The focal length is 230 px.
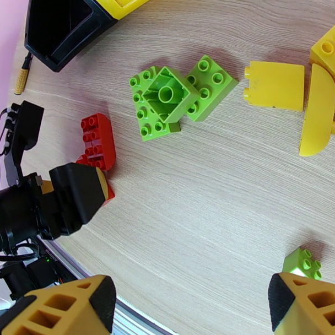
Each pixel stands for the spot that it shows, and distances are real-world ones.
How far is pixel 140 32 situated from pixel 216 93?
4.73 inches

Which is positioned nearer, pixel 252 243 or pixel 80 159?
pixel 252 243

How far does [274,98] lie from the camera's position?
135 mm

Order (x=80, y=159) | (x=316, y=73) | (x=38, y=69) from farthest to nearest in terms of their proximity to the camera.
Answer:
(x=38, y=69)
(x=80, y=159)
(x=316, y=73)

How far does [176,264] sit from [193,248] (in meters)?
0.036

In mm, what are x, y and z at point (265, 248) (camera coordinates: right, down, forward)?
(88, 74, 188)

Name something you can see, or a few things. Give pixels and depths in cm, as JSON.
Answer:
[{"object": "black bin", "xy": [95, 22], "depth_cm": 19.7}, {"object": "small green brick", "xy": [302, 263], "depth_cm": 14.7}]

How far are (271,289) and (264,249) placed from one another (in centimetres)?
11.6

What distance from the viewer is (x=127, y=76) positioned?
0.234m

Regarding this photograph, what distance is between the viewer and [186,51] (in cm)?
19.4

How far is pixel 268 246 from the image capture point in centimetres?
18.6

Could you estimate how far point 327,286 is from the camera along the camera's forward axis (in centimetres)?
6.1

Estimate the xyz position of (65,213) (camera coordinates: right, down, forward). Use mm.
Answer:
(-96, 42, 198)

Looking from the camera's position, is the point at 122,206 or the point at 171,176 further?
the point at 122,206

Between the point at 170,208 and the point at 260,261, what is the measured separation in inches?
4.12

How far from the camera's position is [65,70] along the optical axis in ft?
0.959

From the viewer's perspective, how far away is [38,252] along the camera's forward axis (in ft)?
1.458

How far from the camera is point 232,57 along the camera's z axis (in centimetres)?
17.3
